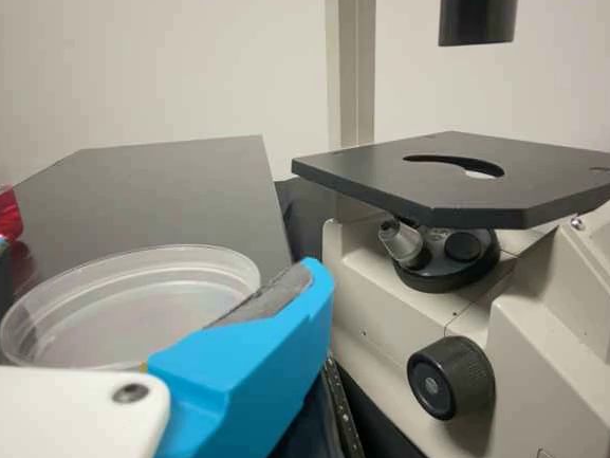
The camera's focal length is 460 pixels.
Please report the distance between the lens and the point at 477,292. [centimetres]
31.5 centimetres

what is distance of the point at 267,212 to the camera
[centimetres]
32.7 centimetres

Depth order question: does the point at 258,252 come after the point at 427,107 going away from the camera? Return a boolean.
false

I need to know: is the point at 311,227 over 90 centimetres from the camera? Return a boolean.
false

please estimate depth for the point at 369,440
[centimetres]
31.9 centimetres

